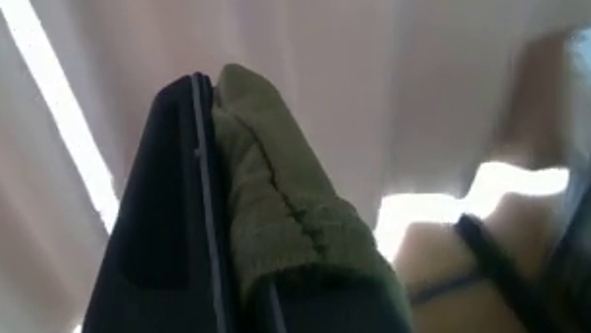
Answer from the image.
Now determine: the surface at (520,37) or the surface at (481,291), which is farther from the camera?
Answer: The surface at (481,291)
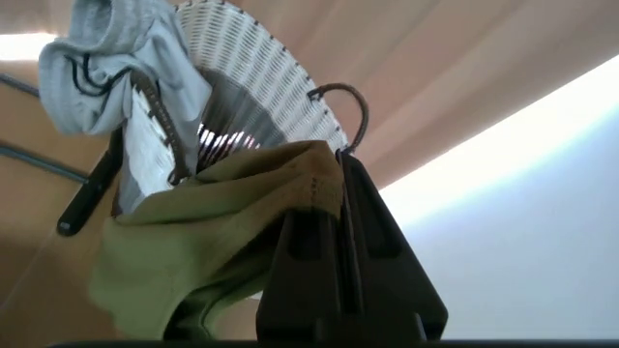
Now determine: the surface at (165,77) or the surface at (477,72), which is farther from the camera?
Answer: The surface at (477,72)
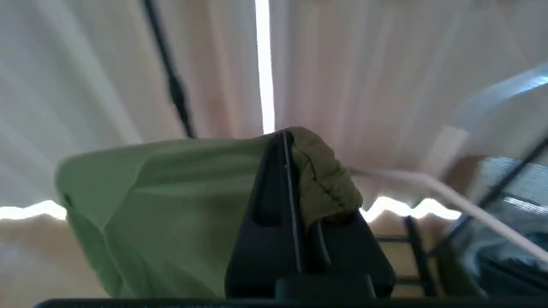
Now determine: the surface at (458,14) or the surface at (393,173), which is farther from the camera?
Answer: The surface at (393,173)
